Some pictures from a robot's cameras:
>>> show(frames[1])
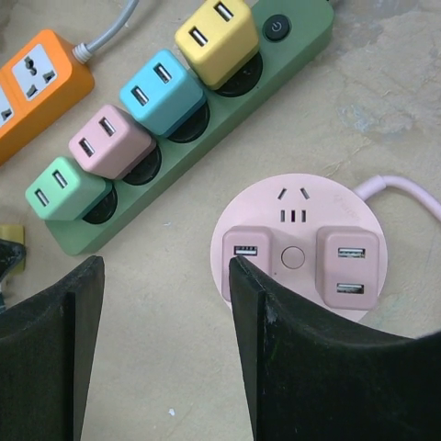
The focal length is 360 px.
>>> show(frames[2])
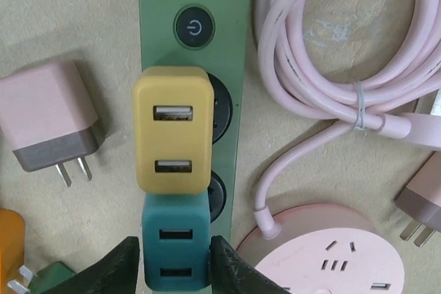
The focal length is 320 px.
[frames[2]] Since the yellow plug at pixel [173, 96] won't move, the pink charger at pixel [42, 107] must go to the right in the image to meet it.
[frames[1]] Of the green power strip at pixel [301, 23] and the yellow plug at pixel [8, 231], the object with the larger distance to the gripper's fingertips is the yellow plug.
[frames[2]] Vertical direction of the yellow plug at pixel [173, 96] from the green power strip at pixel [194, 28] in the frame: down
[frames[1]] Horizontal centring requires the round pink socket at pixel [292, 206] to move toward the left.
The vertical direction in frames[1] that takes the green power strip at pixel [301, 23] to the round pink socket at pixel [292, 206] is down.
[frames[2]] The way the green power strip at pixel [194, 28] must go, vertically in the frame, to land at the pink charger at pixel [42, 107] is down.
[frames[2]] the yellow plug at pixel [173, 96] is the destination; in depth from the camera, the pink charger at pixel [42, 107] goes closer
